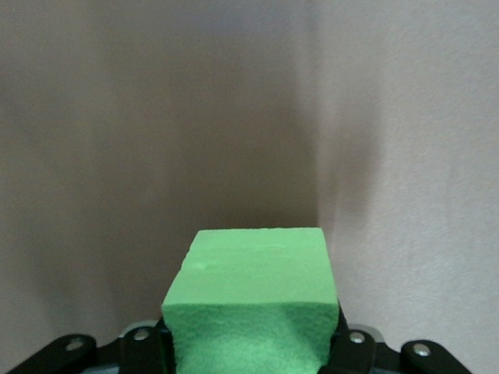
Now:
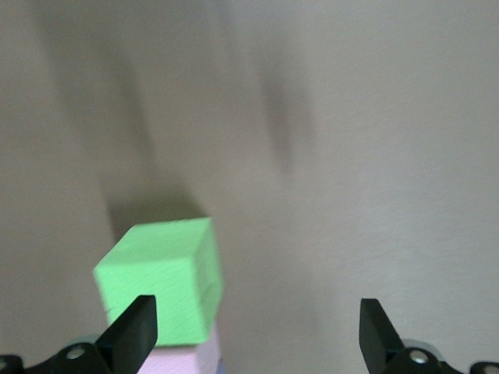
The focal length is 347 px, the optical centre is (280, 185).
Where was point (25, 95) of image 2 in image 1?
[33, 38]
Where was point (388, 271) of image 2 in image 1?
[496, 349]
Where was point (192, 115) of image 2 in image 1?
[251, 90]
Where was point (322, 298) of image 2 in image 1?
hidden
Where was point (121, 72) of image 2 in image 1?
[161, 18]
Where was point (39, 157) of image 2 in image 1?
[45, 123]
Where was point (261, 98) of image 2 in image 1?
[356, 77]
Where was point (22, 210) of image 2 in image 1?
[20, 189]
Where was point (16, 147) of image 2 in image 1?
[18, 107]
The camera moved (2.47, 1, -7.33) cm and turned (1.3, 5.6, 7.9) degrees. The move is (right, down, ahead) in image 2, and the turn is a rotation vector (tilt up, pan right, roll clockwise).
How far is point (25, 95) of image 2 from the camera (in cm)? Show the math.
Match in image 1: (33, 38)
Lens distortion: small
With the camera's turn undone = (33, 38) rotated by (-1.3, -5.6, -7.9) degrees = (-39, 76)
Shift in x = -39 - 25 = -64 px
Pixels from centre = -39 - 280 = -319 px
Depth = (focal length * move right - pixels from centre * move ahead) / shift = (347 * 2.47 - (-319) * (-7.33)) / (-64) = (857.09 - 2338.27) / (-64) = -1481.18 / (-64) = 23.1 cm
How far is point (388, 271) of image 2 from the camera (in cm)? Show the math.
Match in image 1: (496, 349)
Lens distortion: small
With the camera's turn undone = (496, 349) rotated by (-1.3, -5.6, -7.9) degrees = (473, 321)
Shift in x = 473 - 388 = 85 px
Pixels from centre = 473 - 280 = 193 px
Depth = (focal length * move right - pixels from centre * move ahead) / shift = (347 * 2.47 - 193 * (-7.33)) / 85 = (857.09 - (-1414.69)) / 85 = 2271.78 / 85 = 26.7 cm
